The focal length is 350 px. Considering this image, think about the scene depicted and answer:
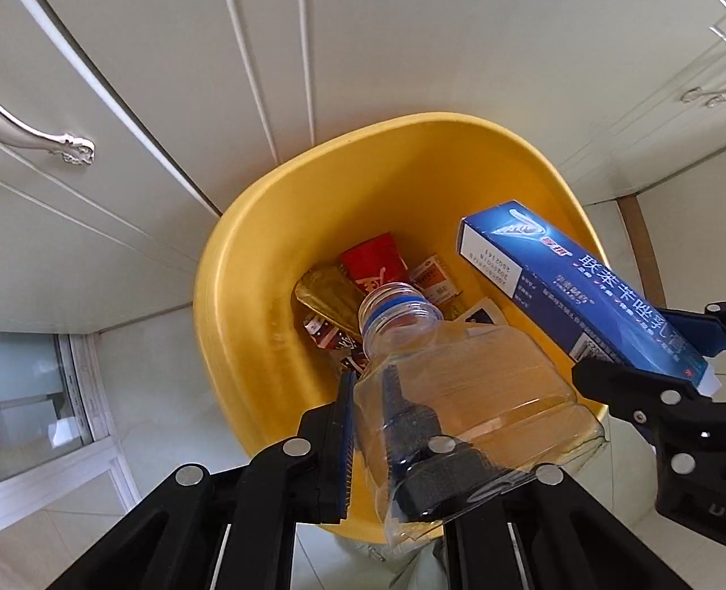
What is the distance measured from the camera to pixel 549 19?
0.346ft

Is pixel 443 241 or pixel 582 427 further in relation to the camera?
pixel 443 241

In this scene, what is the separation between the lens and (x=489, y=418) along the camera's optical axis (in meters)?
0.072

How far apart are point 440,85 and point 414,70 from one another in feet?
0.075

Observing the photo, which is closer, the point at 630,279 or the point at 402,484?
the point at 402,484

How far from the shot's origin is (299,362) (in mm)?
291

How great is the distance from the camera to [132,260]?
0.279 metres

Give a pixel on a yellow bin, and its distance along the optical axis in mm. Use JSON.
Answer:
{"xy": [236, 260], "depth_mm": 170}

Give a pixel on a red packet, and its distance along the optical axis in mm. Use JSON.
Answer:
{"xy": [375, 265], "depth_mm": 341}

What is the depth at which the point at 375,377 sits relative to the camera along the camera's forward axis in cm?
9.7

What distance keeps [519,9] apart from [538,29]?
0.021 metres

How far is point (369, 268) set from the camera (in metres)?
0.341

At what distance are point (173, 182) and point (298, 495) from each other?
0.190 meters

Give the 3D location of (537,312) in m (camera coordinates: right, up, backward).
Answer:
(0.074, -0.008, -0.134)

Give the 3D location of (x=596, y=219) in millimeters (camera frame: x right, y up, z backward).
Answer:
(575, 186, -706)

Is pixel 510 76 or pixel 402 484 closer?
pixel 402 484

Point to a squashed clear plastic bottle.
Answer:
(462,390)

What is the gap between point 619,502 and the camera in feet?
2.081

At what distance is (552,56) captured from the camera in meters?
0.135

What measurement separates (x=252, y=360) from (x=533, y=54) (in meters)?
0.226
